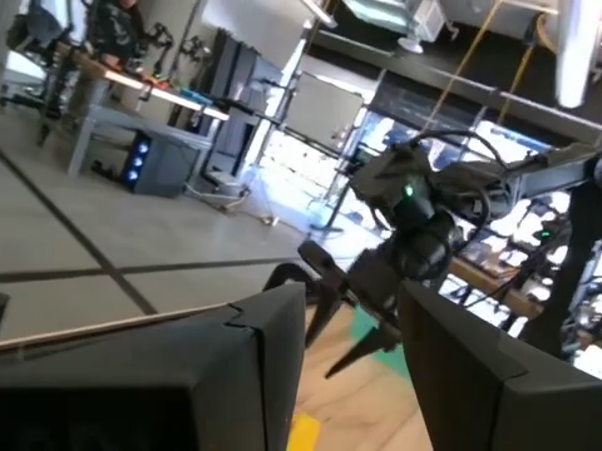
> Find the distance between point column 415, row 25 and the camera.
4.30 m.
> What's the camera's distance to point column 331, row 167?
4.55 m.
> Distance of point column 501, row 49 relative to point column 331, row 167?
2.18 m.
> What depth would a depth sensor at the camera report for point column 1, row 122?
3.52 m.
> Please report the distance between the lens and point column 508, row 351.
0.07 m.
> In terms of depth, which comes first from the camera: point column 552, row 293 or point column 501, row 49?
Point column 552, row 293.
> what is distance of point column 55, row 104 to the camera
3.44 m.
